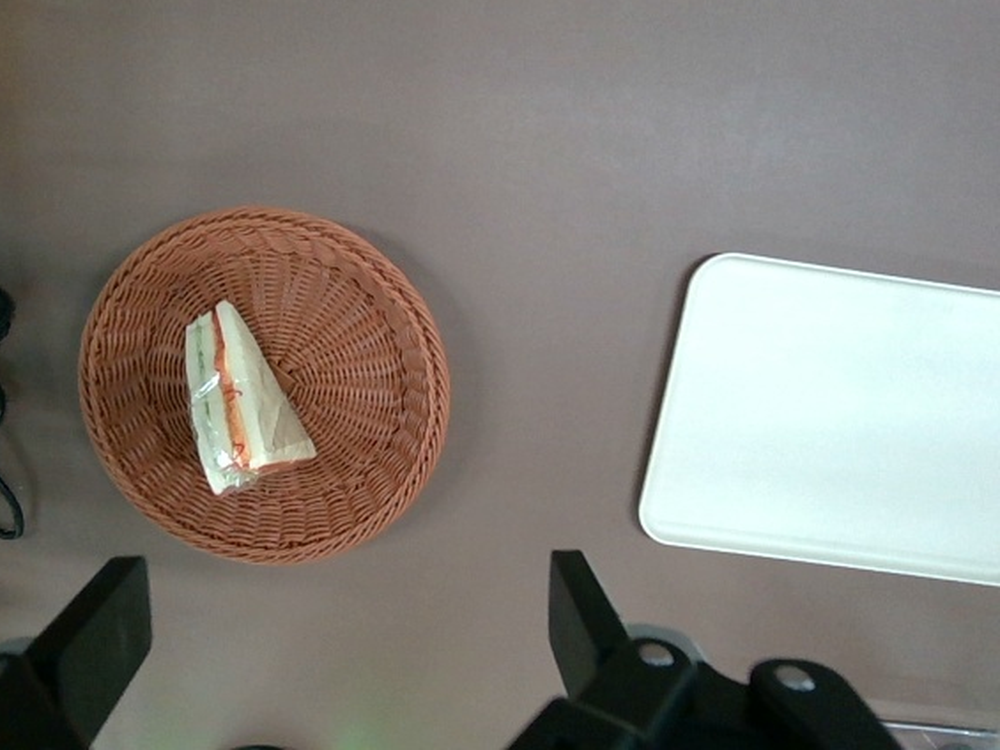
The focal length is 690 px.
Counting pixel columns from the left edge, does the sandwich come before the middle column?

yes

To slide the tray at (832, 414) toward the centre of the photo, which side of it should you push on, left or right?

right

